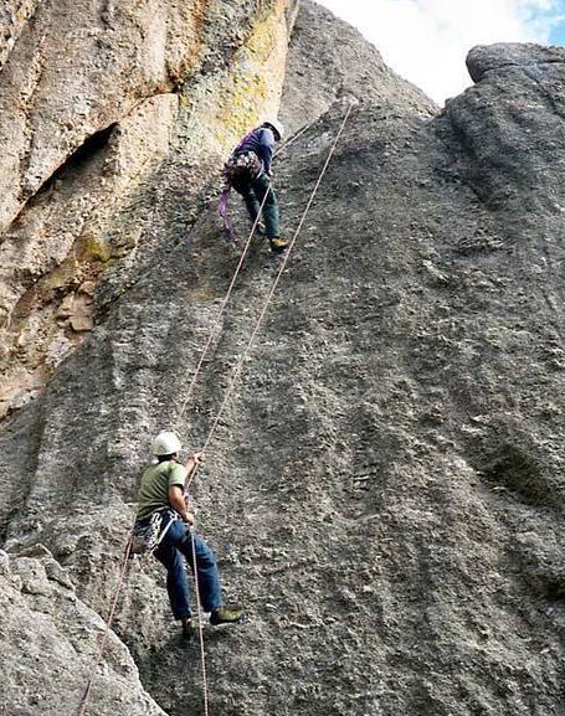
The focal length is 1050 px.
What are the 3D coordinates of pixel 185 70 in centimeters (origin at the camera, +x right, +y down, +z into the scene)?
(-163, -485, 1774)

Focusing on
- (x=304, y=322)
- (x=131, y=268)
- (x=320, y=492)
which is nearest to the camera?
(x=320, y=492)

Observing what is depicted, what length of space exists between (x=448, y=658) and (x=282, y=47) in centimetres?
1527

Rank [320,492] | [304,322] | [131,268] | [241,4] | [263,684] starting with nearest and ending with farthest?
[263,684], [320,492], [304,322], [131,268], [241,4]

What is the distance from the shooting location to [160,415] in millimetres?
11494

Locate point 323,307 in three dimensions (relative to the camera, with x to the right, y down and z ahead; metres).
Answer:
(0.48, -0.60, 12.39)

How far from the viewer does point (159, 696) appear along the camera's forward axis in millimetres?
8447

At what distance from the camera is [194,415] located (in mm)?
11415

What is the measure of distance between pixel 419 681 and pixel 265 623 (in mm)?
1398

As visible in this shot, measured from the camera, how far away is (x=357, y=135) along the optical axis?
15.1 meters

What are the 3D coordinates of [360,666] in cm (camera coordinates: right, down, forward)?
(63, 249, 845)

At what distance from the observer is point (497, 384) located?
1077cm

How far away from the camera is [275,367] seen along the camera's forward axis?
38.4 feet

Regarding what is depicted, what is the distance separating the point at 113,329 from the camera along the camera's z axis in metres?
13.1

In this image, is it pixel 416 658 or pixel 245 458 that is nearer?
pixel 416 658

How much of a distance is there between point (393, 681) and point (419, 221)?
658 centimetres

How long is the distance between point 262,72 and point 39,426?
32.0 feet

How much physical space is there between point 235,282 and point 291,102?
9.43 metres

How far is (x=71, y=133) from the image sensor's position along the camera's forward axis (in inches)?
584

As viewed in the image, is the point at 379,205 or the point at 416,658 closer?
the point at 416,658

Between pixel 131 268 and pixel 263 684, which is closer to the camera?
pixel 263 684

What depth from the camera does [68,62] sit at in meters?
15.0

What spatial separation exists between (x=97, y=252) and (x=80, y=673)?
856 cm
